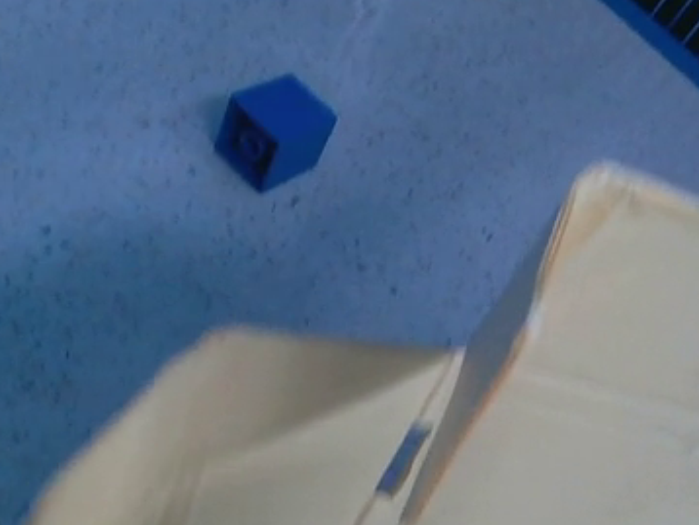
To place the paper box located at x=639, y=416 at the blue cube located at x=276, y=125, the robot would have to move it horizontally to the left in the image.
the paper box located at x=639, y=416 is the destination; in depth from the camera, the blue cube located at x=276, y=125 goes closer
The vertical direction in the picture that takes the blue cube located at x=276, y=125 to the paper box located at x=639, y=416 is down.
